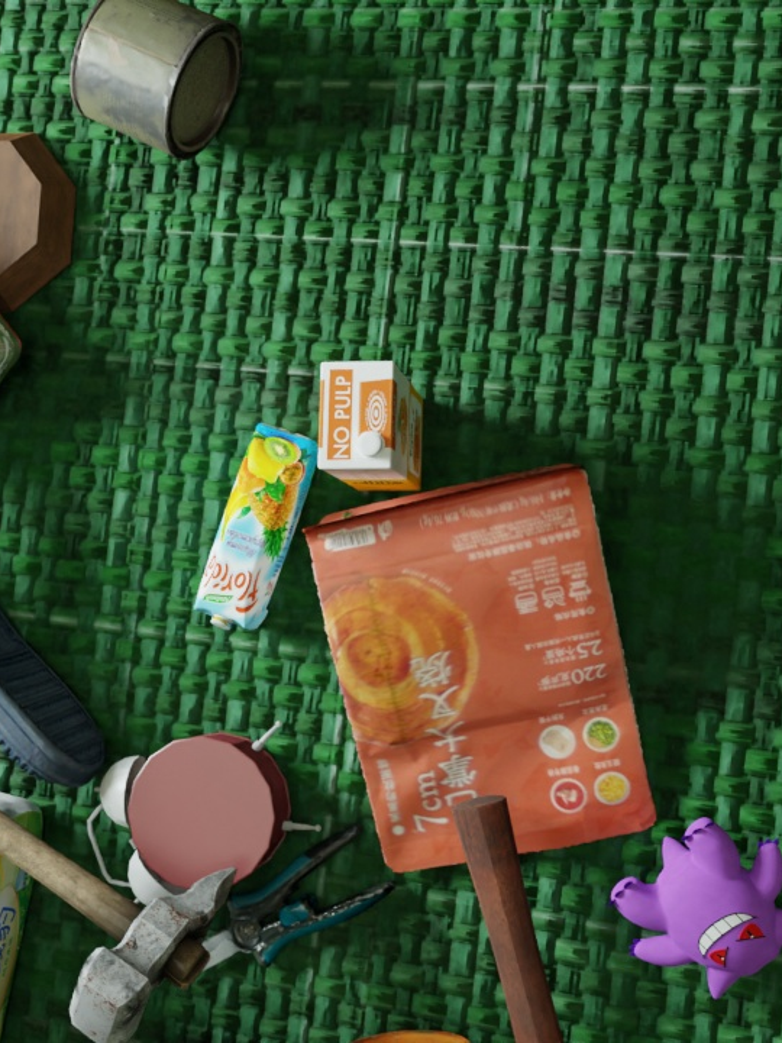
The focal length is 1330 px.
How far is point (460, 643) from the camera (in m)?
0.733
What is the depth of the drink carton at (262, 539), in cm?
82.7
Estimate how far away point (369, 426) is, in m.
0.750
